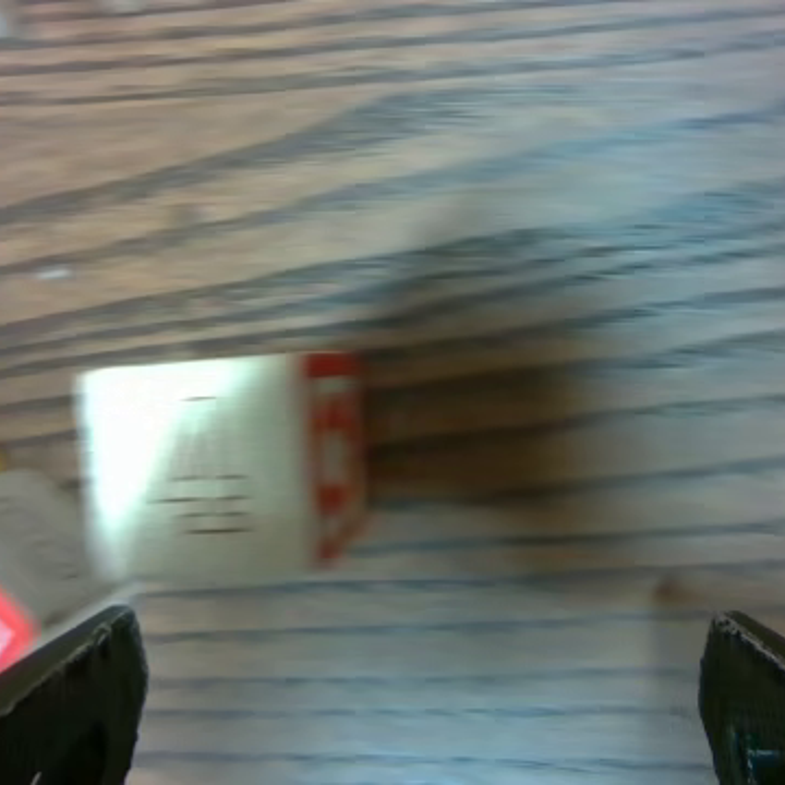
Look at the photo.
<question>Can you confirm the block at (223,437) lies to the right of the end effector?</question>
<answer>No.</answer>
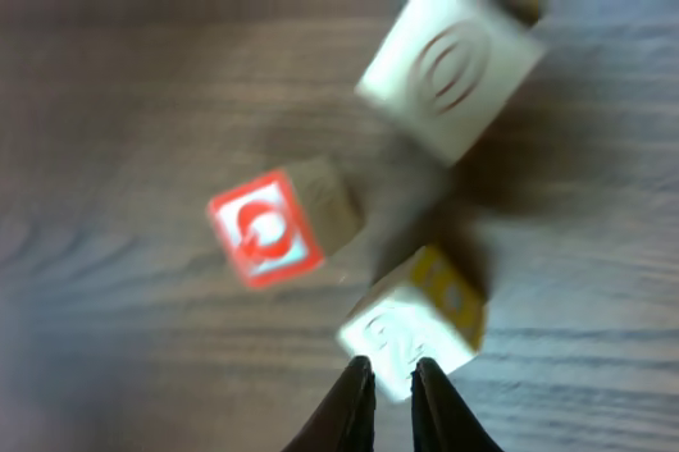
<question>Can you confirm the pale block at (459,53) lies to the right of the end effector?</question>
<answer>Yes.</answer>
